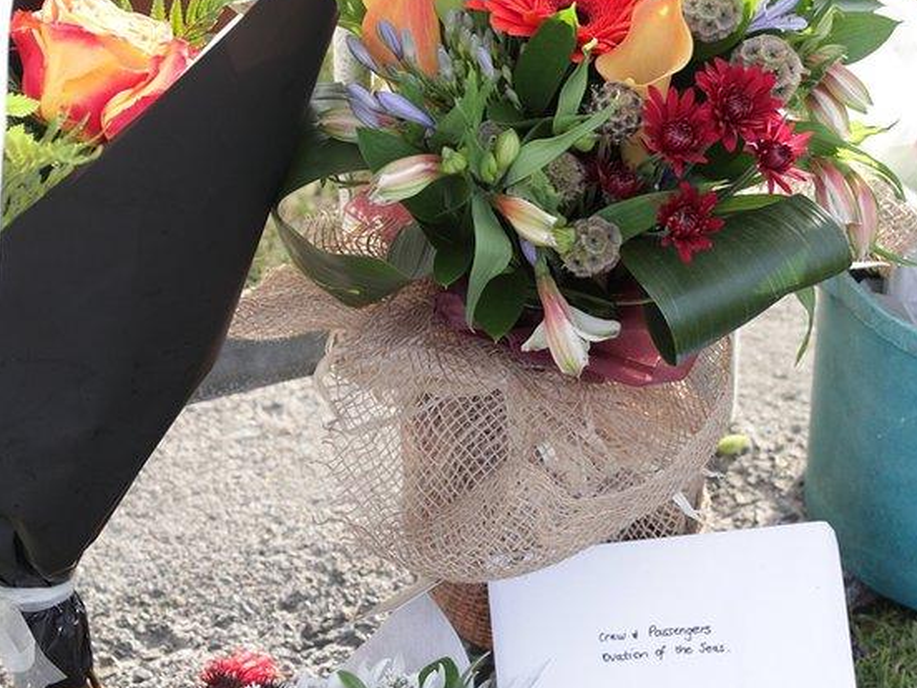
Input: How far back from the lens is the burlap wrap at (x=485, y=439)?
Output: 1.36 m.
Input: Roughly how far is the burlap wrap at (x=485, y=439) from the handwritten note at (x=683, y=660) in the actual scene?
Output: 0.23 m.
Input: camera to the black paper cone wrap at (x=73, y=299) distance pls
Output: 1.16 m.
